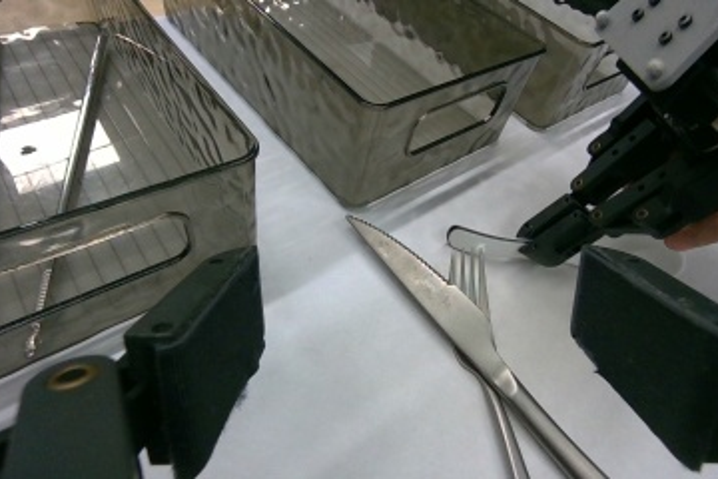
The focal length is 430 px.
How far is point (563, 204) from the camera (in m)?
0.240
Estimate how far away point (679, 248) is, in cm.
21.2
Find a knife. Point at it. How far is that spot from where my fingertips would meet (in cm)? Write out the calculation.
Where the fingertips would meet: pixel (421, 268), depth ≈ 11.4 cm
Knife: pixel (459, 318), depth ≈ 22.4 cm
Forward = object depth - fingertip depth = 22.4 - 11.4 = 11.0 cm
Right of the fingertips ≈ 2.9 cm
Down from the fingertips ≈ 3.3 cm
Straight-line distance = sqrt(forward^2 + right^2 + down^2) = sqrt(11.0^2 + 2.9^2 + 3.3^2) = 11.8 cm
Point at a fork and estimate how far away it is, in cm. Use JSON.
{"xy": [467, 280], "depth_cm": 24.9}
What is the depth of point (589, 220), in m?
0.223
